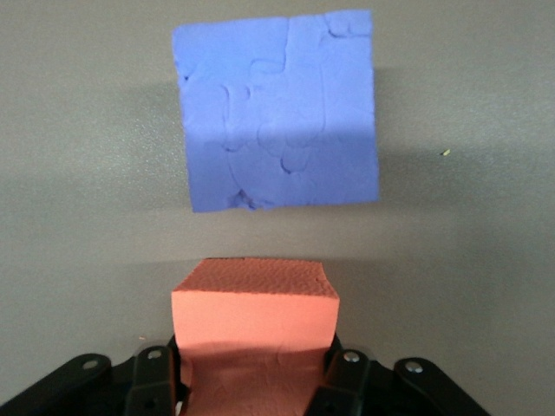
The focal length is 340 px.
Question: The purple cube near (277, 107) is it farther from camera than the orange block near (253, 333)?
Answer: no

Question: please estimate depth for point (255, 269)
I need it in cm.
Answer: That's 15.5 centimeters.

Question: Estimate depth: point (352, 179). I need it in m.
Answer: I'd say 0.107 meters.

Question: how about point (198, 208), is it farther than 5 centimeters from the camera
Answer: yes

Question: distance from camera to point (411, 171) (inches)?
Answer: Approximately 6.5 inches.

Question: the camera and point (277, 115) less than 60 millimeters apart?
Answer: no

